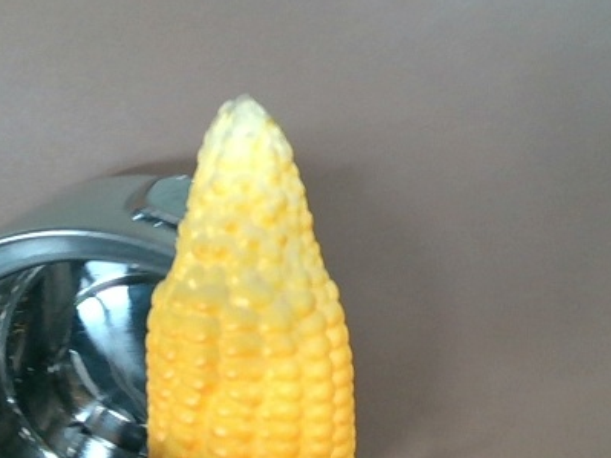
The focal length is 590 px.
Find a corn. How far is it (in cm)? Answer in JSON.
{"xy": [248, 362], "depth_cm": 10.7}
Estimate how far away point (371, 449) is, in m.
0.441
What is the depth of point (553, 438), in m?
0.431
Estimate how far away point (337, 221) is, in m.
0.381
